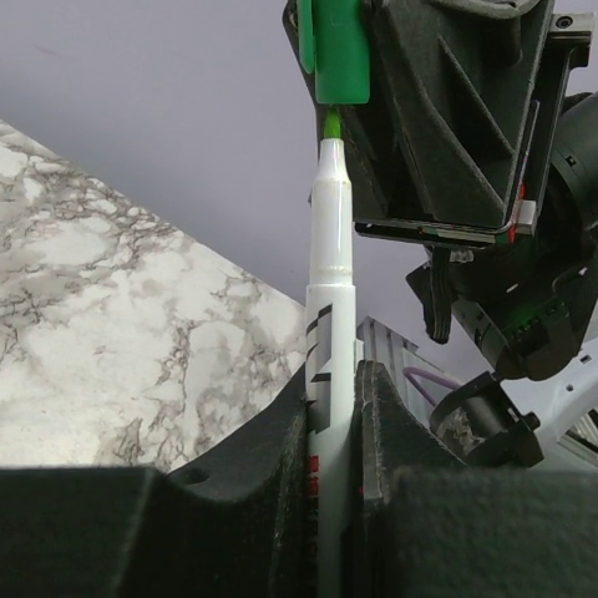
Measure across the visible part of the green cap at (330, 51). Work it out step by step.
Real size: about 1.3 cm
Opposite edges: (299, 53), (368, 50)
Size in pixels = sqrt((368 - 299)^2 + (53 - 50)^2) = 69 px
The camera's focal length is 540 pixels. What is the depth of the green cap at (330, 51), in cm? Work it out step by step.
Distance from the camera = focal length * real size / size in pixels = 540 * 1.3 / 69 = 10.2 cm
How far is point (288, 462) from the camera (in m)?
0.083
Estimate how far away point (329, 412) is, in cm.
10.6
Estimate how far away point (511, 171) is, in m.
0.161
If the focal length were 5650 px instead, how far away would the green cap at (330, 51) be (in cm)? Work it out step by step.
Distance from the camera = focal length * real size / size in pixels = 5650 * 1.3 / 69 = 106.4 cm
